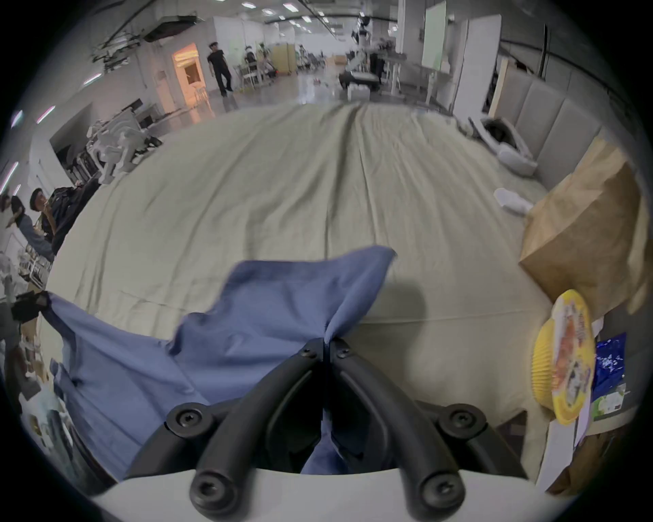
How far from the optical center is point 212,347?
0.156 metres

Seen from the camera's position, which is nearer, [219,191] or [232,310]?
[232,310]

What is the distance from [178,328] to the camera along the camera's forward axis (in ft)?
0.542

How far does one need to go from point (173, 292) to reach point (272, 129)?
0.443 meters

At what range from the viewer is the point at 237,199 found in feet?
0.879

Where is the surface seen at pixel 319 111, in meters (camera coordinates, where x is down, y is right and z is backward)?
(-0.468, -0.023, -0.486)

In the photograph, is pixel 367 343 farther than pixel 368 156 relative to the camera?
No

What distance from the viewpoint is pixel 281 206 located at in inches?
10.09

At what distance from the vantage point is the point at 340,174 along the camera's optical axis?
0.291 metres

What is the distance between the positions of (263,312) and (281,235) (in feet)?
0.329

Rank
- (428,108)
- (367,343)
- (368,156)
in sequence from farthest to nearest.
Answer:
(428,108) > (368,156) > (367,343)

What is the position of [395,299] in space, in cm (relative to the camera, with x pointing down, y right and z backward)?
(3.9, 7.0, -18.7)

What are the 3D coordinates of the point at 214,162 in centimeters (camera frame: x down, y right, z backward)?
(-21.9, -24.7, -34.4)

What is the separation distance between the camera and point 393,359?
158mm

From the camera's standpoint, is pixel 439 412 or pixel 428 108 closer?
pixel 439 412

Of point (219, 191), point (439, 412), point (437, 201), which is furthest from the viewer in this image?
point (219, 191)

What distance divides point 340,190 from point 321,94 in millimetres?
3576

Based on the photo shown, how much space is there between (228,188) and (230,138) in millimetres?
256

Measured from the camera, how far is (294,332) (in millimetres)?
158

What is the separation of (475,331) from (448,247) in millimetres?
110

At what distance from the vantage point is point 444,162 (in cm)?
32.3

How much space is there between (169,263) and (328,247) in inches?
8.79

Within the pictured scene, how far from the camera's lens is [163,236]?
0.786ft
